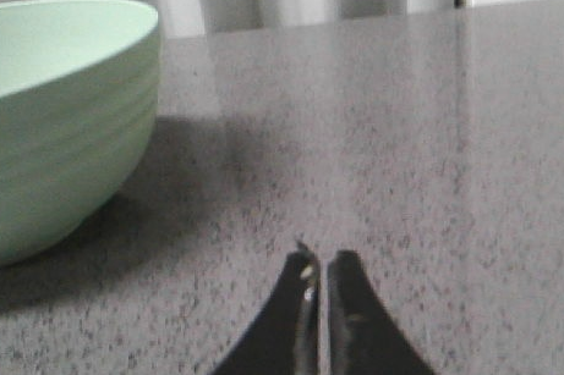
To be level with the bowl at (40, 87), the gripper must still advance 11 centimeters.
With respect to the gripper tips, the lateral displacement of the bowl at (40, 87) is 10 centimeters left.
